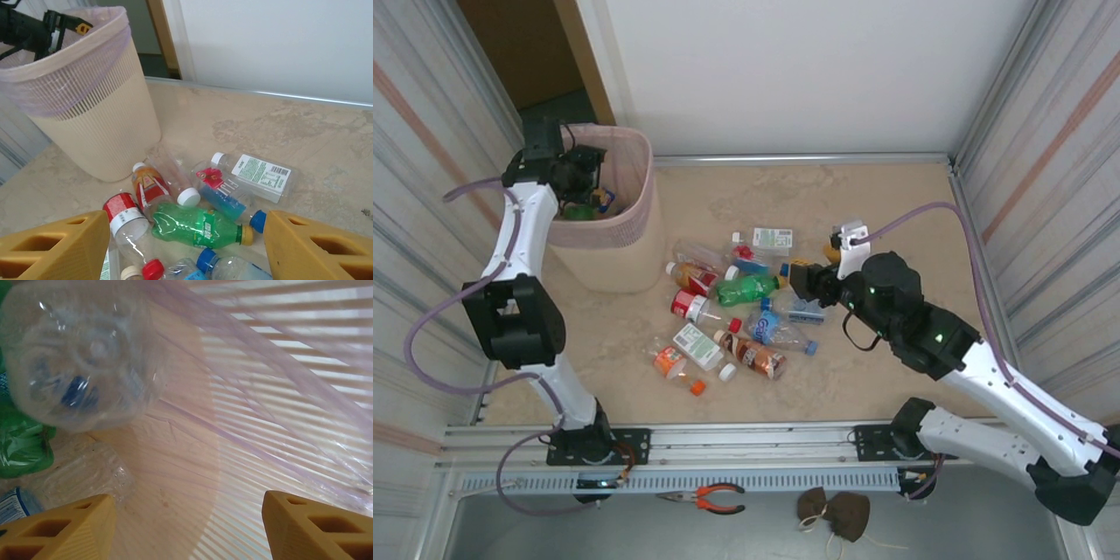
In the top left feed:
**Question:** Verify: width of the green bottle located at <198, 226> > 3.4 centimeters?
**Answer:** yes

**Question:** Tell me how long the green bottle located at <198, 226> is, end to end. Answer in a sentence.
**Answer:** My estimate is 15.9 centimeters.

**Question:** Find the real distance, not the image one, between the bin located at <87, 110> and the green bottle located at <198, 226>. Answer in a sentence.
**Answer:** I'd say 26.2 centimeters.

